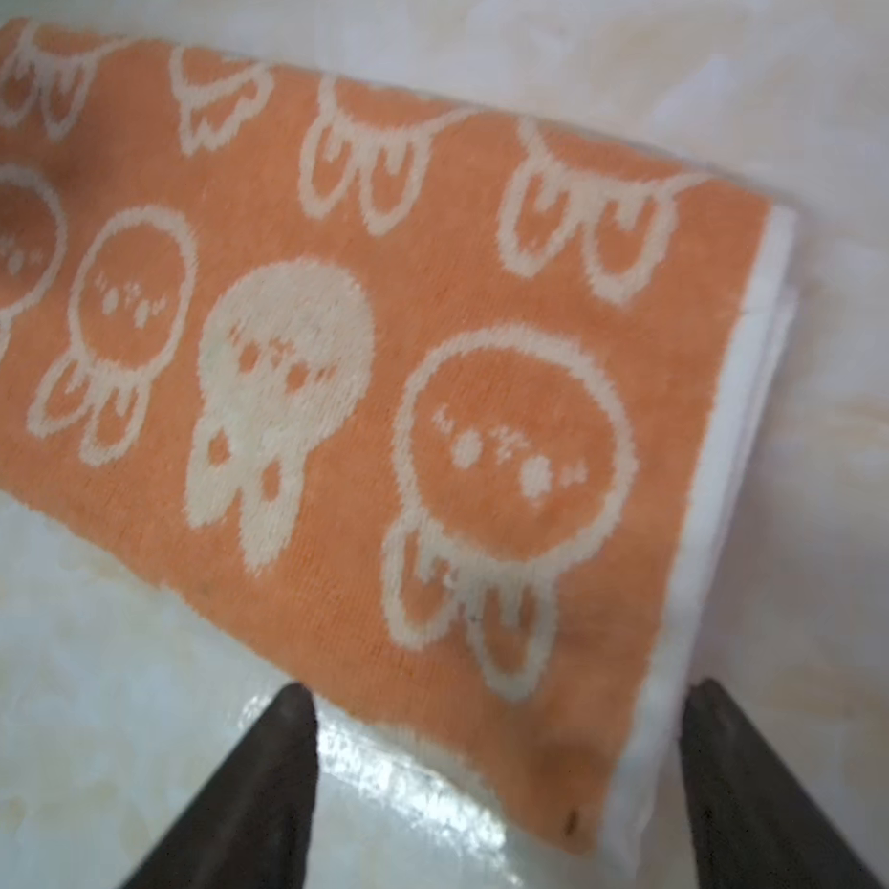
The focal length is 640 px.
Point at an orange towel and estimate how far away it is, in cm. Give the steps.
Pixel: (355, 341)
Edges: (226, 628), (428, 98)
Apparent size = √((428 − 226)² + (628 − 98)²) = 567 px
True size ≈ 12.6 cm
Depth = focal length × true size / apparent size = 640 × 12.6 / 567 = 14.2 cm
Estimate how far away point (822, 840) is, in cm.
6.5
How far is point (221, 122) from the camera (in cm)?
17.8
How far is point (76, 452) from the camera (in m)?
0.172
